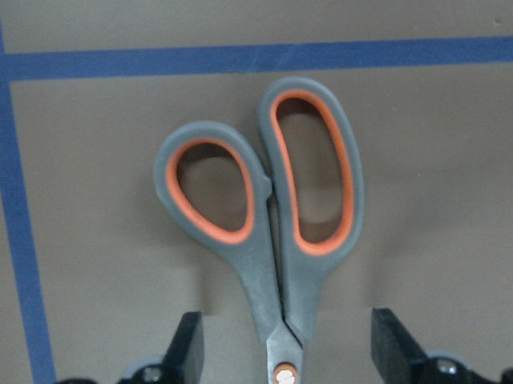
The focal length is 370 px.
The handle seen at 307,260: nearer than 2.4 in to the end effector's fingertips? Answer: yes
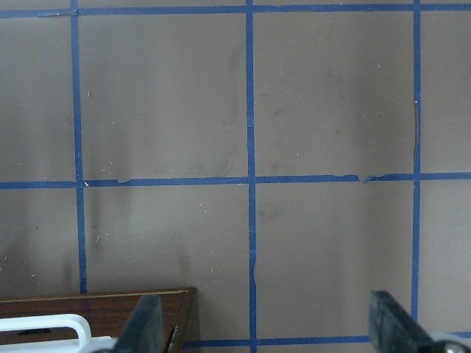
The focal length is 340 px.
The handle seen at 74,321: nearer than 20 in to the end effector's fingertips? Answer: yes
